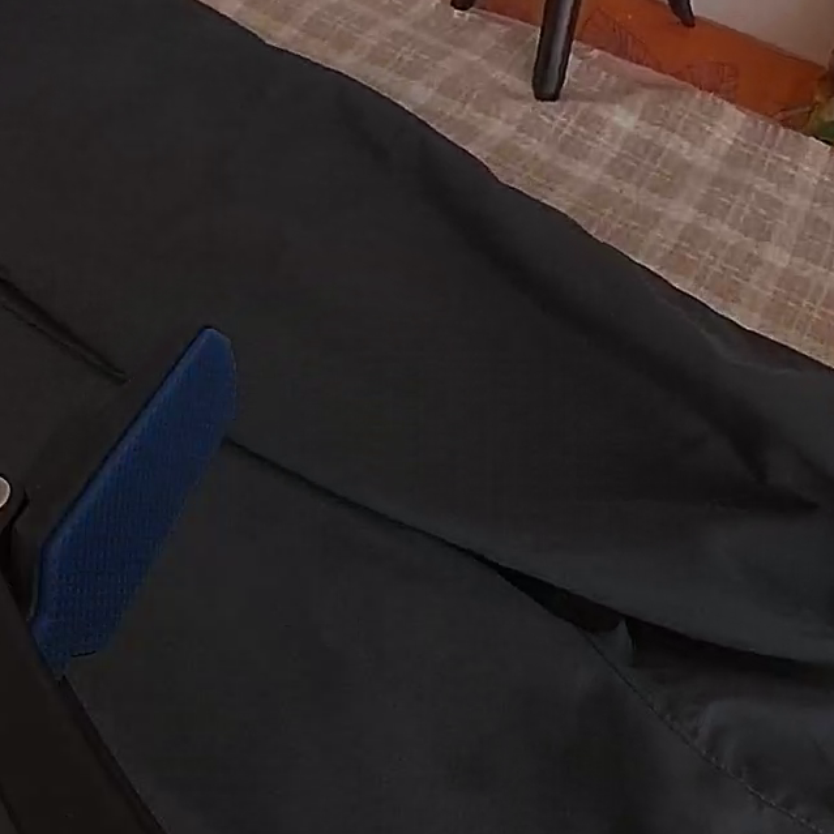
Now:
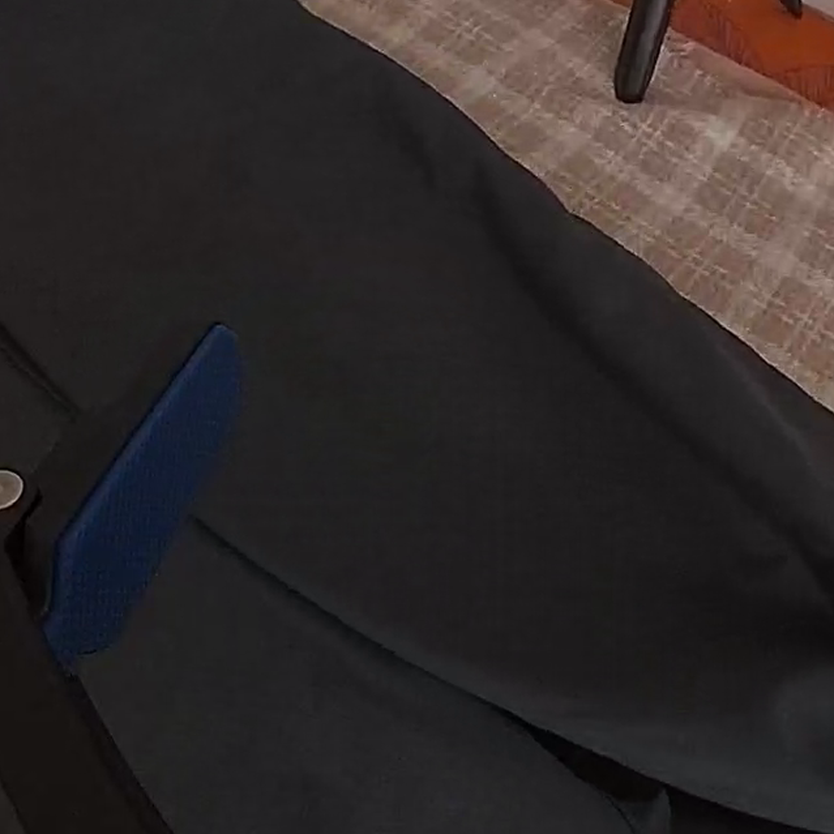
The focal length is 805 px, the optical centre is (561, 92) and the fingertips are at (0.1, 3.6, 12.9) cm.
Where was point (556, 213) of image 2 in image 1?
[496, 188]
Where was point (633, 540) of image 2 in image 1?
[579, 428]
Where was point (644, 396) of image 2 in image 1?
[574, 313]
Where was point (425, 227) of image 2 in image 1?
[386, 203]
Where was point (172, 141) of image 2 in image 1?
[165, 154]
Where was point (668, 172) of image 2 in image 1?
[583, 152]
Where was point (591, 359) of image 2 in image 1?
[529, 290]
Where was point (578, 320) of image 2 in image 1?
[521, 268]
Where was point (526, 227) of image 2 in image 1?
[467, 193]
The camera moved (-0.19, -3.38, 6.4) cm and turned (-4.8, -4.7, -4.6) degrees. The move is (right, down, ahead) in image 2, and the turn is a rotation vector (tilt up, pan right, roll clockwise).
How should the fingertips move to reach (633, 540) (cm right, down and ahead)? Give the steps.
Same point in image 1: (579, 428)
Lens distortion: too large to triangulate
Depth: about 20.3 cm
Right of the camera: about 2.1 cm
Down from the camera: about 12.8 cm
Offset = (right, down, depth) - fingertips = (2.1, 12.8, 20.3) - (0.1, 3.6, 12.9) = (2.0, 9.2, 7.4) cm
Between the fingers? no
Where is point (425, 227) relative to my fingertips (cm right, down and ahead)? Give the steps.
Same point in image 1: (386, 203)
Lens distortion: small
With the camera's turn undone = (386, 203) rotated by (4.8, 4.7, 4.6) degrees = (450, 122)
Shift in y = 122 - 227 = -105 px
Pixels from centre = 122 - 92 = 30 px
Depth = (focal length * move down - pixels from centre * move ahead) / shift = (805 * (-3.38) - 30 * 6.4) / (-105) = (-2720.9 - 192) / (-105) = -2912.9 / (-105) = 27.7 cm
Right of the camera = (x - centre x) * depth / focal length = (425 - 561) * 27.7 / 805 = -4.7 cm
Down from the camera = (y - centre y) * depth / focal length = (227 - 92) * 27.7 / 805 = 4.6 cm
Offset = (right, down, depth) - fingertips = (-4.7, 4.6, 27.7) - (0.1, 3.6, 12.9) = (-4.8, 1.0, 14.8) cm
Between the fingers? no
